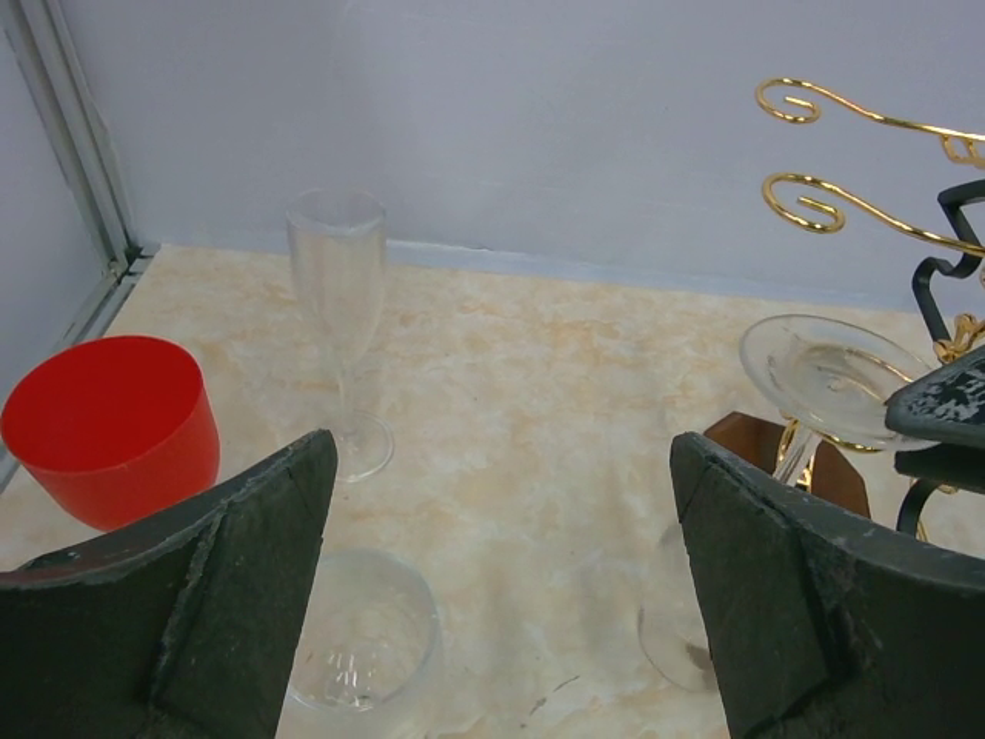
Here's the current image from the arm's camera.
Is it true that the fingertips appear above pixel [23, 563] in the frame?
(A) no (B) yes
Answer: (B)
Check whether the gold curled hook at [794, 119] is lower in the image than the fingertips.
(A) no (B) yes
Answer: (A)
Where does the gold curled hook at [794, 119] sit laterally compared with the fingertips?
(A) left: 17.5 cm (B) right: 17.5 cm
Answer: (B)
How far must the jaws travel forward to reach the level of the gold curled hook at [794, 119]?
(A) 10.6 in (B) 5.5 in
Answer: (A)
